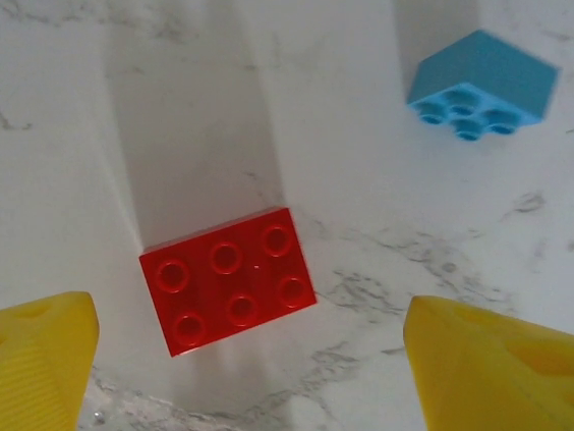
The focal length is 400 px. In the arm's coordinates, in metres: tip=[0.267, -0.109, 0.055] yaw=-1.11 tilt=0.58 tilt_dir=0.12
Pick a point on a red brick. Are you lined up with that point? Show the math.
Red brick: pixel (229, 278)
Spot straight below the gripper: (234, 293)
Offset right in the picture ≈ -0.001 m
Offset up in the picture ≈ 0.004 m
Picture right, in the arm's axes = (cos(yaw), sin(yaw)) = (cos(-1.11), sin(-1.11)) = (0.445, -0.896)
Picture up, in the arm's axes = (-sin(yaw), cos(yaw)) = (0.896, 0.445)
Move = offset right × picture right + offset up × picture up = -0.001 × (0.445, -0.896) + 0.004 × (0.896, 0.445) = (0.003, 0.003) m
New position = tip + move = (0.267, -0.109) + (0.003, 0.003) = (0.270, -0.106) m
Distance to move = √(0.003² + 0.003²) = 0.004 m
Lined up (within 0.02 m)? 0.004 < 0.02, so yes
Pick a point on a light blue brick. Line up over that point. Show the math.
Light blue brick: pixel (481, 82)
Spot straight below the gripper: (234, 293)
Offset right in the picture ≈ 0.075 m
Offset up in the picture ≈ 0.065 m
Picture right, in the arm's axes = (cos(yaw), sin(yaw)) = (cos(-1.11), sin(-1.11)) = (0.445, -0.896)
Picture up, in the arm's axes = (-sin(yaw), cos(yaw)) = (0.896, 0.445)
Move = offset right × picture right + offset up × picture up = 0.075 × (0.445, -0.896) + 0.065 × (0.896, 0.445) = (0.092, -0.038) m
New position = tip + move = (0.267, -0.109) + (0.092, -0.038) = (0.359, -0.147) m
Distance to move = √(0.092² + (-0.038)²) = 0.100 m
Already lined up (within 0.02 m)? 0.100 ≥ 0.02, so no
